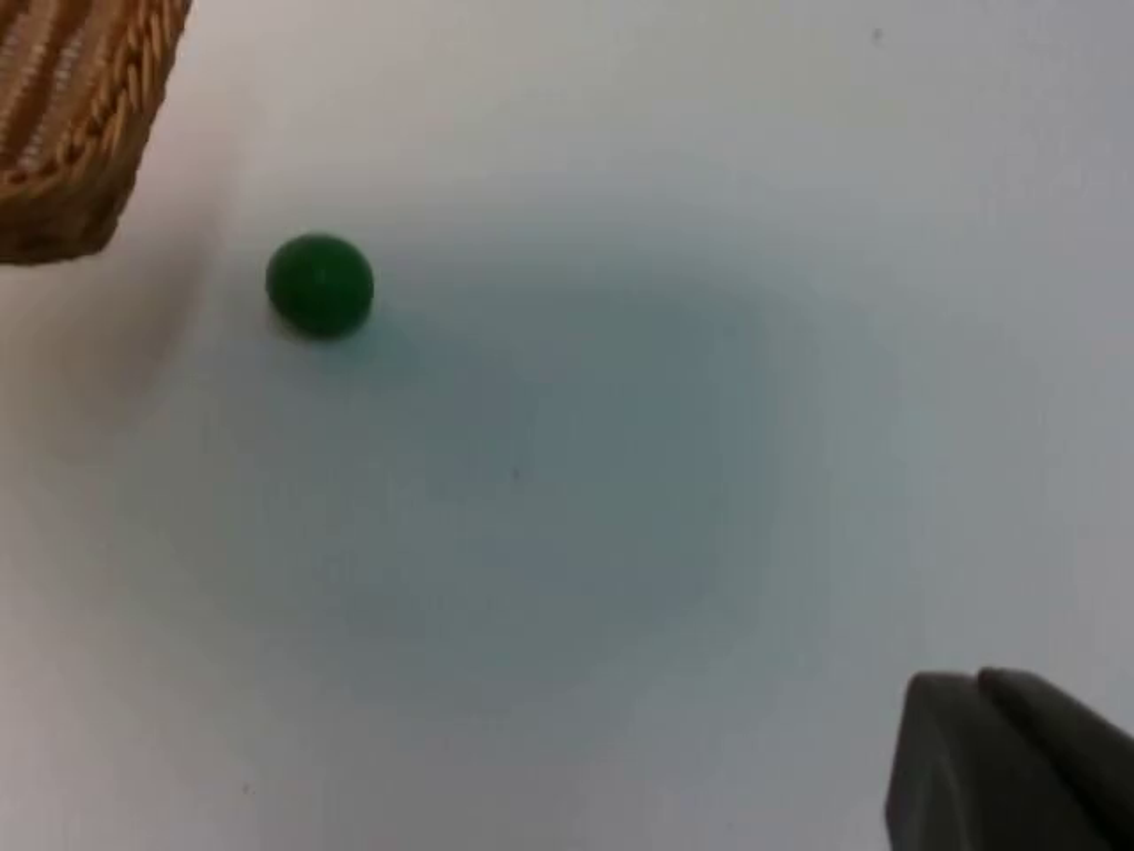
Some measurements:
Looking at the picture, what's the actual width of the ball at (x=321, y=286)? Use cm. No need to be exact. 4 centimeters
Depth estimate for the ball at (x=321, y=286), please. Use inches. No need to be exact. 18 inches
